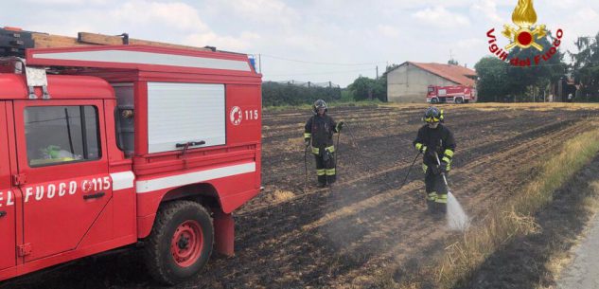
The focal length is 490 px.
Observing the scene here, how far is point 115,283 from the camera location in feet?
16.2

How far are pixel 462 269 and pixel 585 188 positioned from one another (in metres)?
5.29

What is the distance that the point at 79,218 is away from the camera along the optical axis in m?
4.07

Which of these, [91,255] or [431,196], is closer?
[91,255]

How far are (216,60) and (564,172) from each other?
773cm

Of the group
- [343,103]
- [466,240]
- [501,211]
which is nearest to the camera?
[466,240]

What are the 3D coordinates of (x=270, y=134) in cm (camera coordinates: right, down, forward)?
(-120, -43, 2014)

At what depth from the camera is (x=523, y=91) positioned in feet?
202

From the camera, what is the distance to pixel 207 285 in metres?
4.91

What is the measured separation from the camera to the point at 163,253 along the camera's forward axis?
4.71 m

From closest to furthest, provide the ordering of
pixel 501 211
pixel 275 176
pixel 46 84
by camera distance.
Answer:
pixel 46 84 → pixel 501 211 → pixel 275 176

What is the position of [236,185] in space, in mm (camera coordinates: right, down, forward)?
(-717, 460, 5551)

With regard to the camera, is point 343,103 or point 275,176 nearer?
point 275,176

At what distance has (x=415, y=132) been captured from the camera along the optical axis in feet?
70.9

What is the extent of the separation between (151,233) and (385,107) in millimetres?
43123

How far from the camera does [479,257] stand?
528cm

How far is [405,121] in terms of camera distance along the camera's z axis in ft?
90.8

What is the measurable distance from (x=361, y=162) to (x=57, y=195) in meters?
9.71

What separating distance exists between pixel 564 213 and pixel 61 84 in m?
6.84

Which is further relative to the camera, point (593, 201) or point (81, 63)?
point (593, 201)

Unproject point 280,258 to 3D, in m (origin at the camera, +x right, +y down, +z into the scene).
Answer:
(-0.22, 1.31, 5.68)

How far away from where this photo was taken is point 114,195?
429 centimetres

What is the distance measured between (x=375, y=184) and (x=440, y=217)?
105 inches
